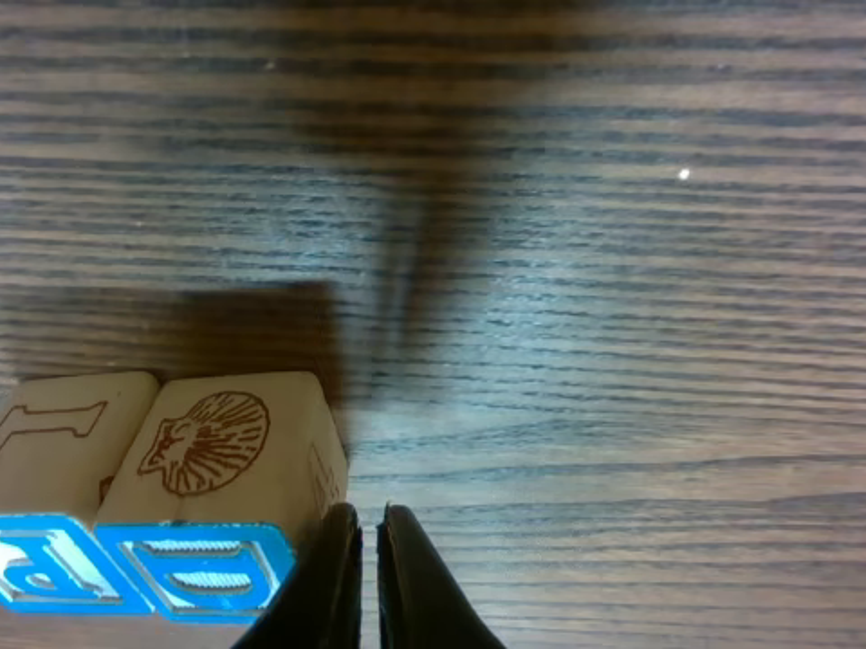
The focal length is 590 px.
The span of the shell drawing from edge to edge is 1.8 cm.
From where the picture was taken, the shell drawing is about 9.2 cm away.
